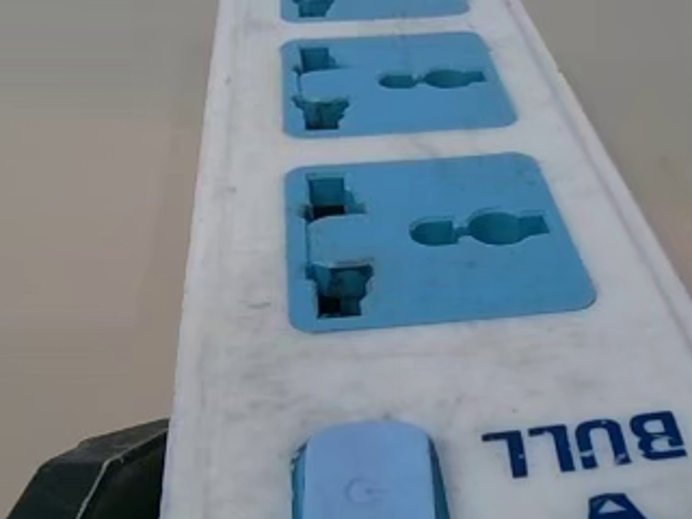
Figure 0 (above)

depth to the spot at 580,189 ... 10.3 cm
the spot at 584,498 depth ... 6.7 cm
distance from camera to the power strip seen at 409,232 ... 9.5 cm
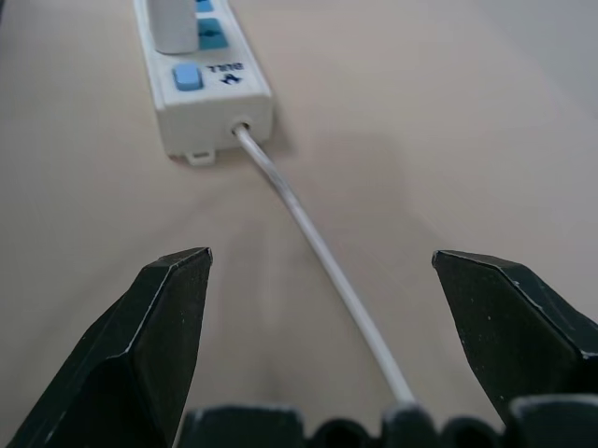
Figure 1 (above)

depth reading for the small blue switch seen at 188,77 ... 17.8 cm
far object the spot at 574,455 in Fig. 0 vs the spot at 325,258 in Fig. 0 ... the spot at 325,258 in Fig. 0
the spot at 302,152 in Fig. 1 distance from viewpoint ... 21.3 cm
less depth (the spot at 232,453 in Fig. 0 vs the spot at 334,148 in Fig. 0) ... the spot at 232,453 in Fig. 0
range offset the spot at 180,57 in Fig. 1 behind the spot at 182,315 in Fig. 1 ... 11.4 cm
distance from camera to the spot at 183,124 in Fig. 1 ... 18.0 cm
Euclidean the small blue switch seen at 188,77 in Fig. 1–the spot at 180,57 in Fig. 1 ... 2.4 cm
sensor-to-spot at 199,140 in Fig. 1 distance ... 18.9 cm
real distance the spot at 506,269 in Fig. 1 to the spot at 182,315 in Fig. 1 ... 6.8 cm
